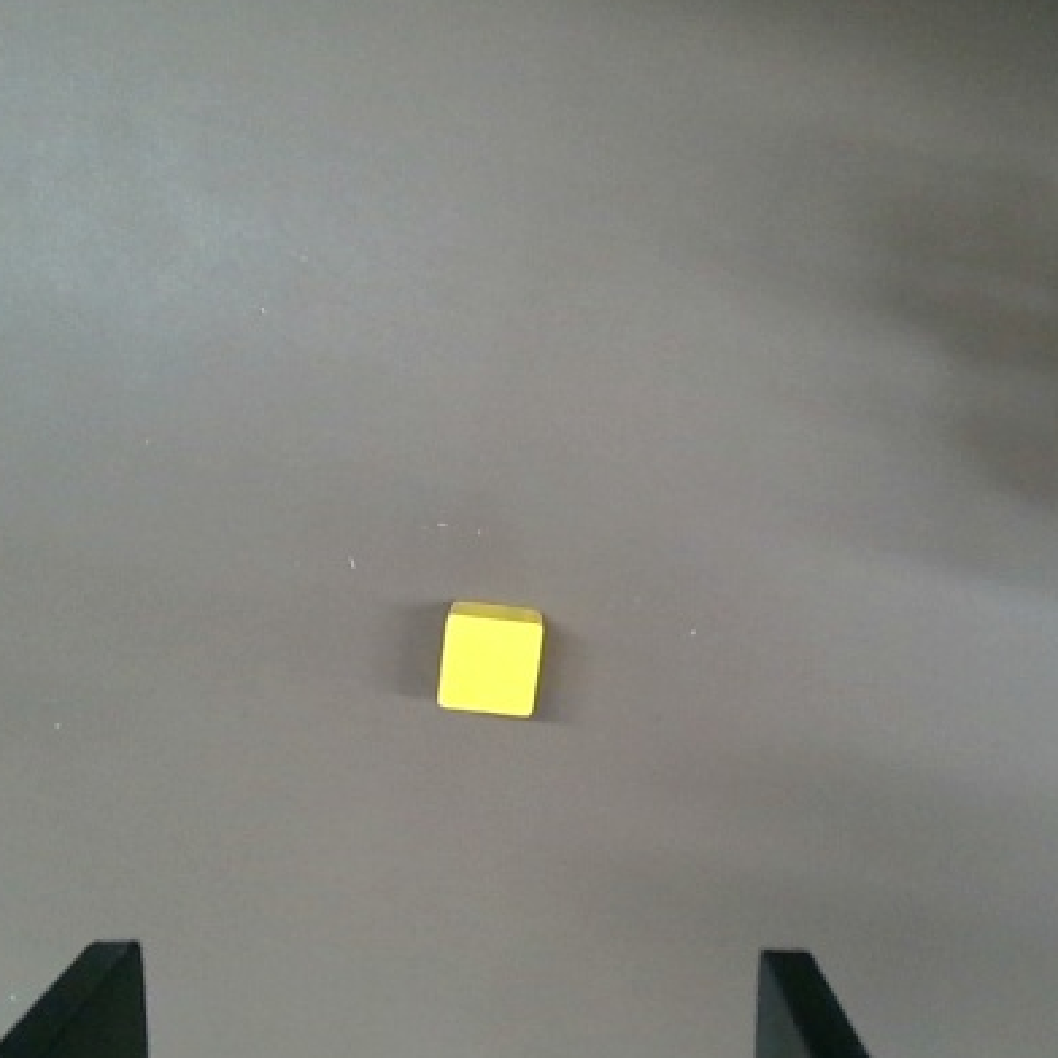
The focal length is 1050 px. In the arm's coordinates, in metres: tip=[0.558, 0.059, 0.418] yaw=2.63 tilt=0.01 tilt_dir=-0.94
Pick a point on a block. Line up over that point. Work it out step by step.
Block: at (492, 662)
Where the gripper would land: (507, 631)
Gap right in the picture: about -0.008 m
Gap up in the picture: about -0.016 m
Picture right, in the arm's axes = (cos(yaw), sin(yaw)) = (cos(2.63), sin(2.63)) = (-0.872, 0.490)
Picture up, in the arm's axes = (-sin(yaw), cos(yaw)) = (-0.490, -0.872)
Move = gap right * picture right + gap up * picture up = -0.008 * (-0.872, 0.490) + (-0.016) * (-0.490, -0.872) = (0.015, 0.010) m
Goal = tip + move = (0.558, 0.059) + (0.015, 0.010) = (0.573, 0.069) m
Distance to move = sqrt(0.015^2 + 0.010^2) = 0.018 m
Lined up before moving (within 0.02 m)? 0.018 < 0.02, so yes
